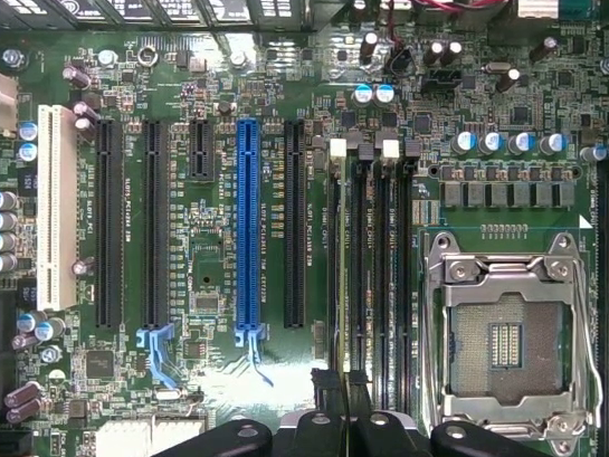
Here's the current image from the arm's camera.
> depth from camera for the socket at 510,338
I need it in cm. Answer in a sentence.
The socket at 510,338 has a depth from the camera of 20.0 cm.
> Give me the range from the camera to the point at 414,234. I need it in cm. Answer in a sentence.
The distance between the camera and the point at 414,234 comes out to 20.2 cm.
> Tell me how far it is between the socket at 510,338 and the point at 44,213. I need it in cm. Answer in a sentence.
Going straight from the socket at 510,338 to the point at 44,213 covers 21.4 cm.
> Let me know the depth of the point at 489,151. I need it in cm. Tell me briefly.
The scene depth at the point at 489,151 is 19.8 cm.
> distance camera the point at 436,260
I need it in cm. Answer in a sentence.
From the lens, the point at 436,260 is about 20.0 cm away.
